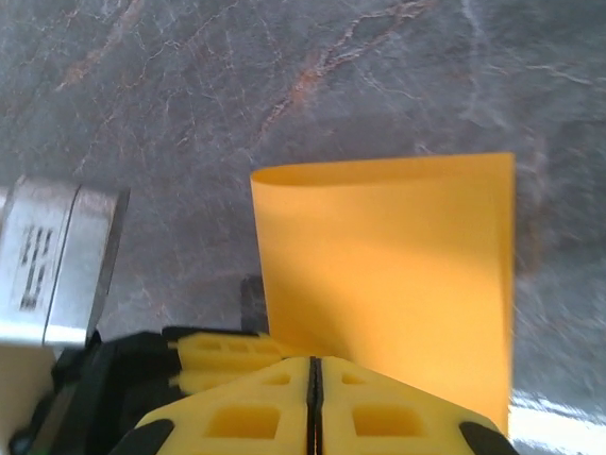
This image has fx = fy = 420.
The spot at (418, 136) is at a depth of 14 centimetres.
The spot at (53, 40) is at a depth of 25 centimetres.
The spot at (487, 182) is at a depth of 12 centimetres.
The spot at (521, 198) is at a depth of 12 centimetres.
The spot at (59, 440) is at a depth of 10 centimetres.
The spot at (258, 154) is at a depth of 17 centimetres.
